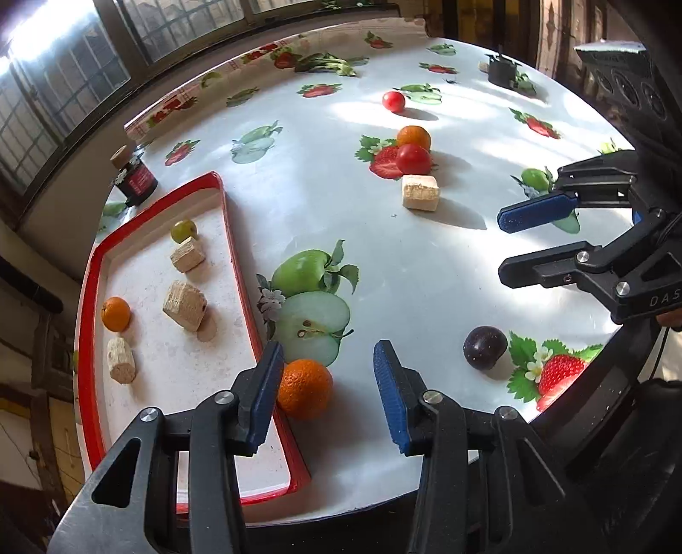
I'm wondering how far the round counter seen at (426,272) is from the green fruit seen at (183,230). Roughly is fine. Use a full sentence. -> As the crow flies, the green fruit seen at (183,230) to the round counter seen at (426,272) is 0.22 m.
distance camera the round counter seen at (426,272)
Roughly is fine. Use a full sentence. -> In camera coordinates, the round counter seen at (426,272) has a depth of 0.18 m.
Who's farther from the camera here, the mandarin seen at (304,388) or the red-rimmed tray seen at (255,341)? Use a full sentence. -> Checking the mandarin seen at (304,388) against the red-rimmed tray seen at (255,341), the farther from the camera turns out to be the red-rimmed tray.
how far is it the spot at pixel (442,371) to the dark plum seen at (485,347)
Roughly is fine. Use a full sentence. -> Taking depth into account, the spot at pixel (442,371) and the dark plum seen at (485,347) are 0.03 m apart.
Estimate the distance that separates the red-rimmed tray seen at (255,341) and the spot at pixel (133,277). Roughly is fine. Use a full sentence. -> The estimated distance from the spot at pixel (133,277) to the red-rimmed tray seen at (255,341) is 0.20 m.
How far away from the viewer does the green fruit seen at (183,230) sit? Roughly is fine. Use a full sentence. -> The green fruit seen at (183,230) appears at a camera distance of 0.23 m.
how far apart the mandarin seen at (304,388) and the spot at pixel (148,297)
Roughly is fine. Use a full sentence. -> Measured point to point, the mandarin seen at (304,388) and the spot at pixel (148,297) are 0.19 m apart.
